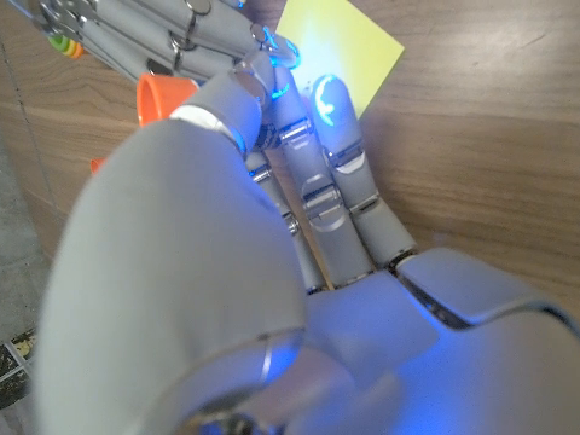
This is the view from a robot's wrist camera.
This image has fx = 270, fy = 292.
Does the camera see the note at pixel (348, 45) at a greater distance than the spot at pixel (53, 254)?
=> No.
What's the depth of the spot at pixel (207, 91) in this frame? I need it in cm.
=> Around 8.4 cm.
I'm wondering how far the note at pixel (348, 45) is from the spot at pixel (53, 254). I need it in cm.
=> Around 84.4 cm.
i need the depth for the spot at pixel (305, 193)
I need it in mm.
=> Around 121 mm.
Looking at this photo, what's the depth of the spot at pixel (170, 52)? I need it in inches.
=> Around 5.4 in.
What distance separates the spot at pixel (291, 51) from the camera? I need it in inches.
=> Around 6.4 in.
